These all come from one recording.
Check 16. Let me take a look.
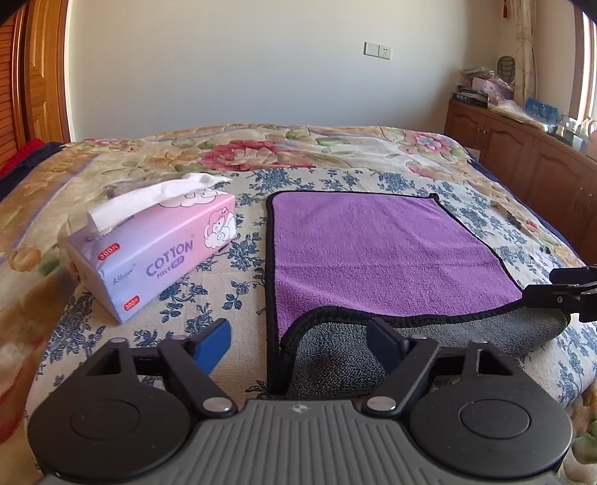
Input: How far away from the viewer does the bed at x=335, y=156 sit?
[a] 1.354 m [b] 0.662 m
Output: [b]
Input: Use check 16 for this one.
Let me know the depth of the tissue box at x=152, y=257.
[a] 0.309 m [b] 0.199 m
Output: [b]
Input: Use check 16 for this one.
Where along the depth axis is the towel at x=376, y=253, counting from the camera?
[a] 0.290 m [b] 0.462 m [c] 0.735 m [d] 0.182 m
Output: [a]
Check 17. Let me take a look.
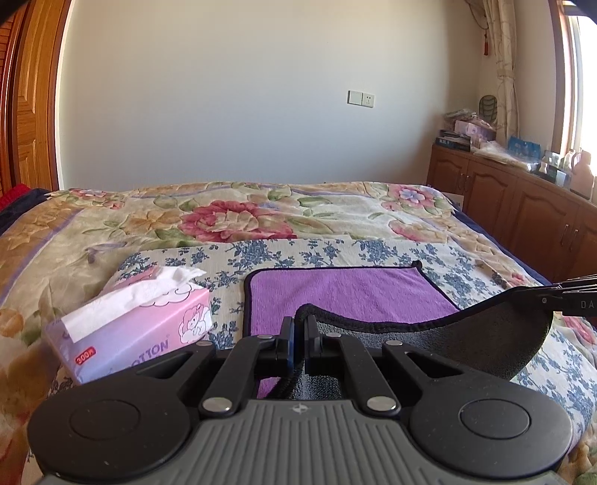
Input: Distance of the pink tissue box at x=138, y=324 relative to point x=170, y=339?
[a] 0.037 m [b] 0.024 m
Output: [a]
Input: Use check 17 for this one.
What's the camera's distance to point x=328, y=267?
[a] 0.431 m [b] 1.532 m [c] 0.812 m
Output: [a]
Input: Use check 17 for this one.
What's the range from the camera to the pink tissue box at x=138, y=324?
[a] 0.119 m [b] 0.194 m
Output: [b]
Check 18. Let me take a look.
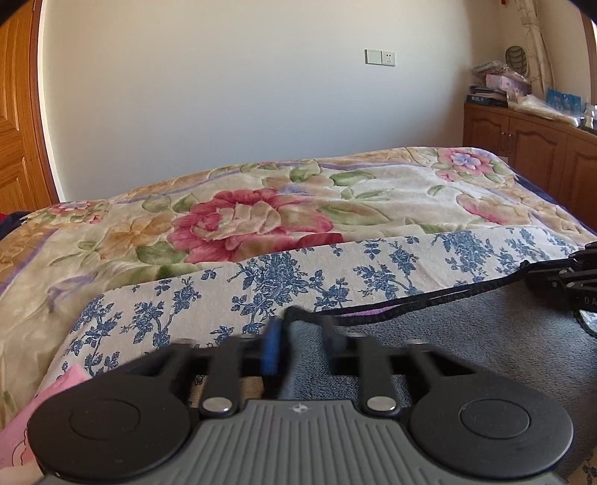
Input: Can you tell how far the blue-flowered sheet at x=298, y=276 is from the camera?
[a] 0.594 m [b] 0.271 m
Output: [b]
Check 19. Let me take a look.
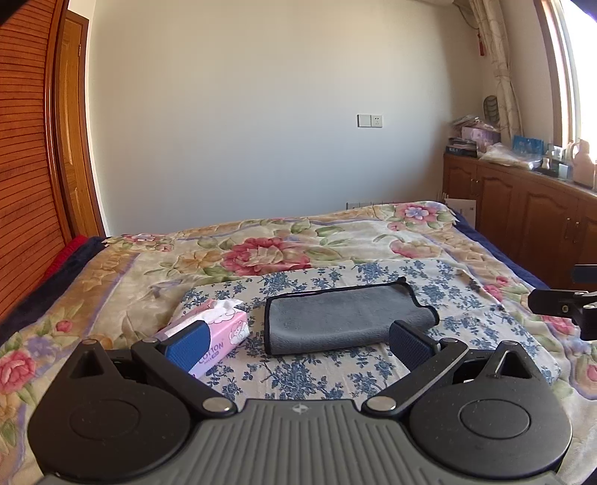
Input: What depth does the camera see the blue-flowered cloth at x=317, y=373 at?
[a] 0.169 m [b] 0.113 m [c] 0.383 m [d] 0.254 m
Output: [c]
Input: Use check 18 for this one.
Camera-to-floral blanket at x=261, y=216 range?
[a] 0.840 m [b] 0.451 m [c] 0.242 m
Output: [b]
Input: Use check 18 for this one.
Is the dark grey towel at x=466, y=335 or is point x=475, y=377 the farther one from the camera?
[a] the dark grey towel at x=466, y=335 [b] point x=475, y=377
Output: [a]
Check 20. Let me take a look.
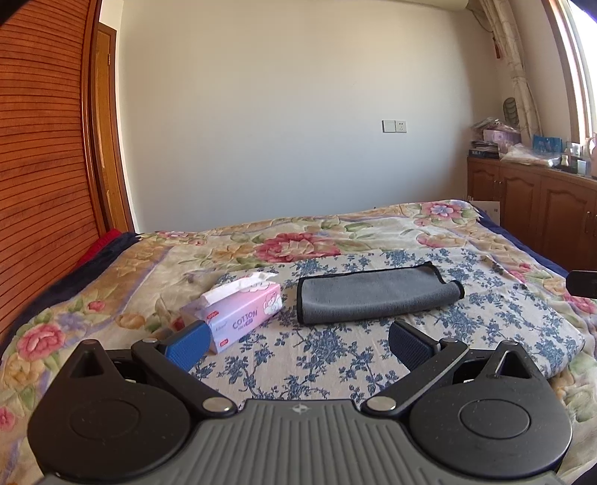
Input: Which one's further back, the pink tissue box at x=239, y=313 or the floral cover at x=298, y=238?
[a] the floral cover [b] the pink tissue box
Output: [a]
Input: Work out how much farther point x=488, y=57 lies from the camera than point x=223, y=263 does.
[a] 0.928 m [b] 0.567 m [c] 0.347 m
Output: [b]
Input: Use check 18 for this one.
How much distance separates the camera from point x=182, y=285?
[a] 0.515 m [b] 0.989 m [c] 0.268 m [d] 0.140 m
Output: [c]
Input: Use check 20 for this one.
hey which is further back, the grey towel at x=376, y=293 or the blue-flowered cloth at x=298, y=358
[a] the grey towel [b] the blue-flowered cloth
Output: [a]
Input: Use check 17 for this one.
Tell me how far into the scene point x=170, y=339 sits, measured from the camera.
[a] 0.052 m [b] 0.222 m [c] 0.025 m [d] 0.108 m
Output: [b]
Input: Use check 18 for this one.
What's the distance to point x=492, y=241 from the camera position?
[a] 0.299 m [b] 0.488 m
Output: [a]
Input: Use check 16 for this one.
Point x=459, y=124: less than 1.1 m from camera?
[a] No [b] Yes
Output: [a]
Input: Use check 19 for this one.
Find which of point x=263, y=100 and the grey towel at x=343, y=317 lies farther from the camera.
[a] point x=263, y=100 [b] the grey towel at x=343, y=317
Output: [a]
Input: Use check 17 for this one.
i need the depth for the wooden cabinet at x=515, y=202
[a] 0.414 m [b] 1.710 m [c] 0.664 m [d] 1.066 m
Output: [d]
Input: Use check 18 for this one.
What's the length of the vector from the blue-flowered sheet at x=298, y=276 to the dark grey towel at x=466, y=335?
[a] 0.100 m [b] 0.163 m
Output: [b]
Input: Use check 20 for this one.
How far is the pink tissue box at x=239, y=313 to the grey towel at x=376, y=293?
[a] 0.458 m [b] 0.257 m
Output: [b]
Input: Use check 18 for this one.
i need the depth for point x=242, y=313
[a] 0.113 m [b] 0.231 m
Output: [b]
